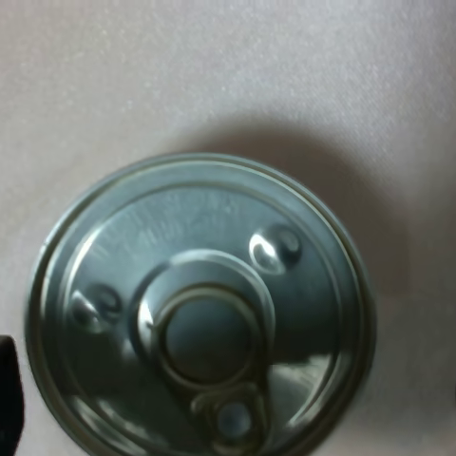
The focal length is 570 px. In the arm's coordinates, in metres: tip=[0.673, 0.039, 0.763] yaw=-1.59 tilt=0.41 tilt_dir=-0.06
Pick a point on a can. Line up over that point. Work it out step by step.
Can: pixel (145, 328)
Spot straight below the gripper: (228, 351)
Offset right in the image ≈ -0.018 m
Offset up in the image ≈ 0.011 m
Image right, in the arm's axes = (cos(yaw), sin(yaw)) = (cos(-1.59), sin(-1.59)) = (-0.019, -1.000)
Image up, in the arm's axes = (-sin(yaw), cos(yaw)) = (1.000, -0.019)
Move = offset right · image right + offset up · image up = -0.018 · (-0.019, -1.000) + 0.011 · (1.000, -0.019) = (0.011, 0.018) m
Target = tip + move = (0.673, 0.039) + (0.011, 0.018) = (0.684, 0.057) m
Length of the move = √(0.011² + 0.018²) = 0.021 m
Already lined up (within 0.02 m)? 0.021 ≥ 0.02, so no
